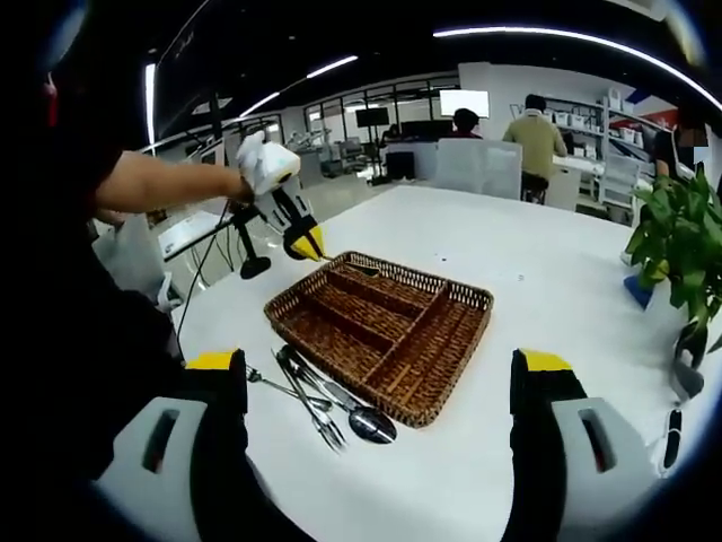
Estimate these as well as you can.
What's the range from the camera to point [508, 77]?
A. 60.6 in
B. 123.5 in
B
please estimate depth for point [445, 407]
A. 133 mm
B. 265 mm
B
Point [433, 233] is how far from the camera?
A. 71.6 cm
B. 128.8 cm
A
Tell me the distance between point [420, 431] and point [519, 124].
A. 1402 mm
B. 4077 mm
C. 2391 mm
C
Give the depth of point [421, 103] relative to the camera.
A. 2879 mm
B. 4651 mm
B
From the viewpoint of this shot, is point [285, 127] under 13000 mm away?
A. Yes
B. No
A
